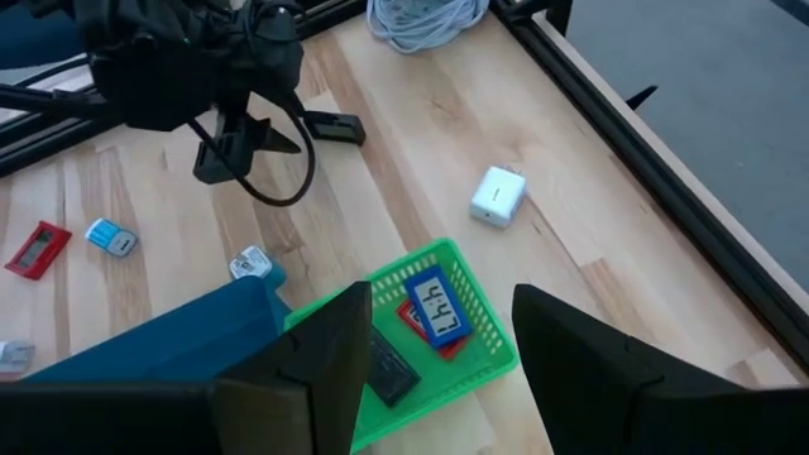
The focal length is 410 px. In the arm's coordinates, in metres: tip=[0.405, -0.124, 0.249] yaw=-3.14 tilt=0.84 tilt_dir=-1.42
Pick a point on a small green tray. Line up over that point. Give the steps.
Small green tray: pixel (487, 331)
Going straight down, the gripper lands at: (469, 387)
Offset right in the image ~ 0.016 m
Offset up in the image ~ 0.044 m
Image right, in the arm's axes = (cos(yaw), sin(yaw)) = (cos(-3.14), sin(-3.14)) = (-1.000, -0.002)
Image up, in the arm's axes = (-sin(yaw), cos(yaw)) = (0.002, -1.000)
Move = offset right * image right + offset up * image up = 0.016 * (-1.000, -0.002) + 0.044 * (0.002, -1.000) = (-0.016, -0.044) m
New position = tip + move = (0.405, -0.124) + (-0.016, -0.044) = (0.389, -0.168) m
Length of the move = sqrt((-0.016)**2 + (-0.044)**2) = 0.047 m
Lined up already (within 0.02 m)? 0.047 >= 0.02, so no
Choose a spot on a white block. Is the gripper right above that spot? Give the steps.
White block: pixel (499, 195)
Going straight down, the gripper lands at: (469, 387)
Offset right in the image ~ 0.038 m
Offset up in the image ~ 0.167 m
Image right, in the arm's axes = (cos(yaw), sin(yaw)) = (cos(-3.14), sin(-3.14)) = (-1.000, -0.002)
Image up, in the arm's axes = (-sin(yaw), cos(yaw)) = (0.002, -1.000)
Move = offset right * image right + offset up * image up = 0.038 * (-1.000, -0.002) + 0.167 * (0.002, -1.000) = (-0.038, -0.167) m
New position = tip + move = (0.405, -0.124) + (-0.038, -0.167) = (0.367, -0.291) m
Length of the move = sqrt((-0.038)**2 + (-0.167)**2) = 0.171 m
Lined up (within 0.02 m)? 0.171 >= 0.02, so no
